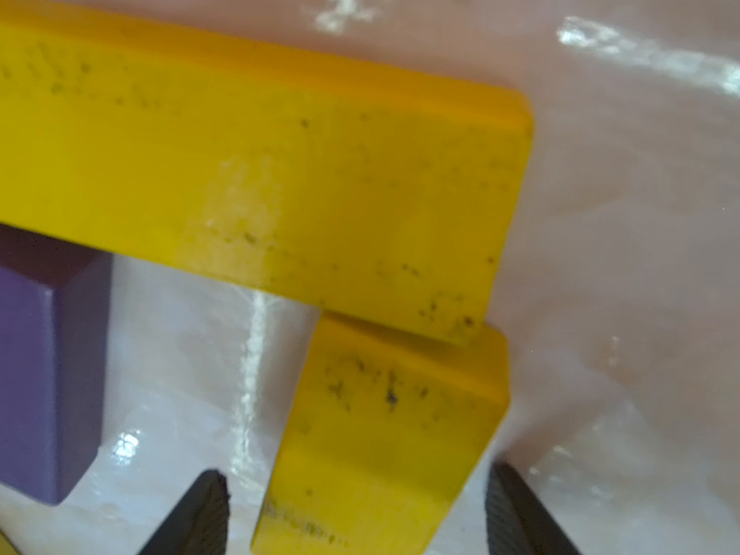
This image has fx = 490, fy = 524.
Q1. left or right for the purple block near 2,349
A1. left

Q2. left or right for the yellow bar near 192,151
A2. left

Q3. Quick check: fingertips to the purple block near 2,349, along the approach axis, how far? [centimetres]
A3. roughly 0.7cm

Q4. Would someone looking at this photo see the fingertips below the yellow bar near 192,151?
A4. yes

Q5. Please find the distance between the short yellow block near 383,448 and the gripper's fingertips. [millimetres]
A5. roughly 24mm

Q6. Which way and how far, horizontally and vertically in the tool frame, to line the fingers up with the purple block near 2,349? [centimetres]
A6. left 6.3cm and up 2.9cm

